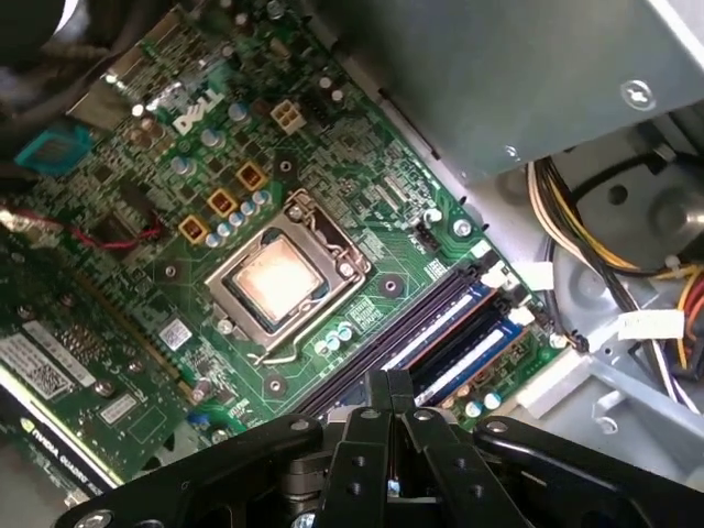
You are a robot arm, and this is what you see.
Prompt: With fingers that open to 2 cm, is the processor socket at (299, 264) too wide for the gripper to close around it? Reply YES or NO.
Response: YES.

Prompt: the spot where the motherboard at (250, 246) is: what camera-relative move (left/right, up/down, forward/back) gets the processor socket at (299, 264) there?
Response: 2.3 cm to the left, 0.8 cm up and 0.0 cm forward.

